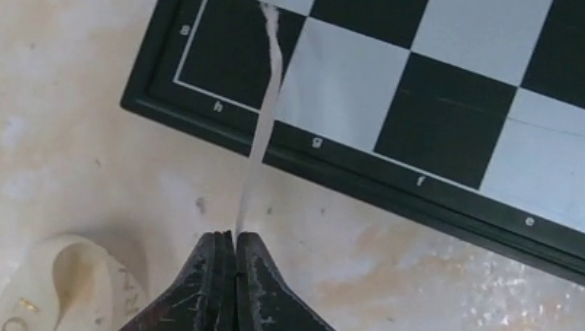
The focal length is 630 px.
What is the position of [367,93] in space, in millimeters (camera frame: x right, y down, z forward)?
(24, -24, 208)

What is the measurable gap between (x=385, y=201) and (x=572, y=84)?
0.224 ft

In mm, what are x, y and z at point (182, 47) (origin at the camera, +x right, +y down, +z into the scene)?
(-39, -41, 215)

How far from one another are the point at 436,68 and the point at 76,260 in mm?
150

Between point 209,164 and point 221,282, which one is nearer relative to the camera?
point 221,282

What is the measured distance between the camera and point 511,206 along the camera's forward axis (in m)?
0.203

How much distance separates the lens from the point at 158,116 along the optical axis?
0.708ft

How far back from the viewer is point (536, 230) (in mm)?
202

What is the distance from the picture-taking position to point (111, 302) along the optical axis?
0.775ft

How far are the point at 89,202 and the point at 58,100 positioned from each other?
1.65 inches

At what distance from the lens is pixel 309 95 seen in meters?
0.210

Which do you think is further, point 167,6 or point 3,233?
point 3,233

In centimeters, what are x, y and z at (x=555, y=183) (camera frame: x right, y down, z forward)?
(8.2, 0.6, 20.1)

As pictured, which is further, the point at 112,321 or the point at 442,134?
the point at 112,321

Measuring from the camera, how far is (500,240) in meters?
0.204

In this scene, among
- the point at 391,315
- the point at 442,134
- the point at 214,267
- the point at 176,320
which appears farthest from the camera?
the point at 391,315

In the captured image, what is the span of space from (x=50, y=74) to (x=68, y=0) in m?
0.030

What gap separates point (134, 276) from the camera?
0.774 ft

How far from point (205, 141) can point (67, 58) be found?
6.5cm

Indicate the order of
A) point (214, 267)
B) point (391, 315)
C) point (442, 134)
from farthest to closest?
point (391, 315)
point (442, 134)
point (214, 267)

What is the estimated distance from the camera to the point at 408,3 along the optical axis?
0.678 ft

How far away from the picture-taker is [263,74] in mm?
212

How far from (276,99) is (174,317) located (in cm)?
12.6
